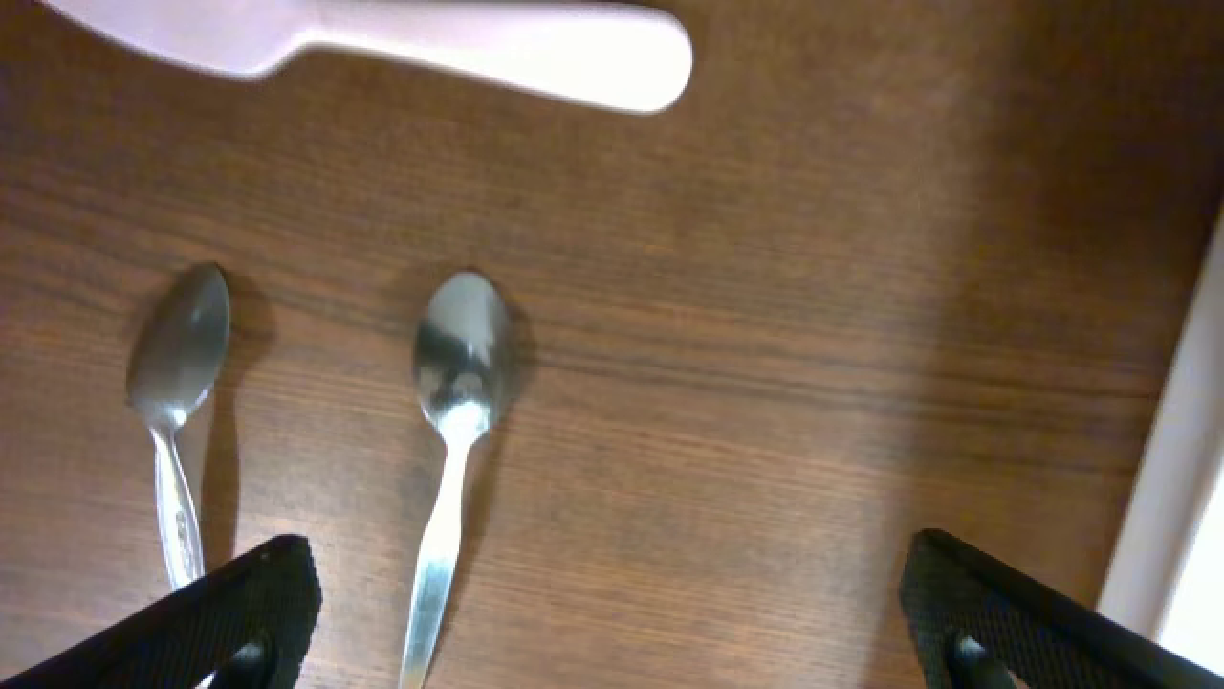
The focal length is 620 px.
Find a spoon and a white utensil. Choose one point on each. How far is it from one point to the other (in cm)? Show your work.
Spoon: at (184, 335), depth ≈ 16.2 cm
White utensil: at (597, 54), depth ≈ 15.2 cm
Gap in the image plane ≈ 12.9 cm
Depth gap = 16.2 − 15.2 = 1.0 cm
Straight-line distance = √(gap in the image plane² + depth gap²) = √(12.9² + 1.0²) = 12.9 cm
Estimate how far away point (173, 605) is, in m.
0.069
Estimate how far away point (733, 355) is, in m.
0.166
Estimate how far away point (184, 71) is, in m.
0.159
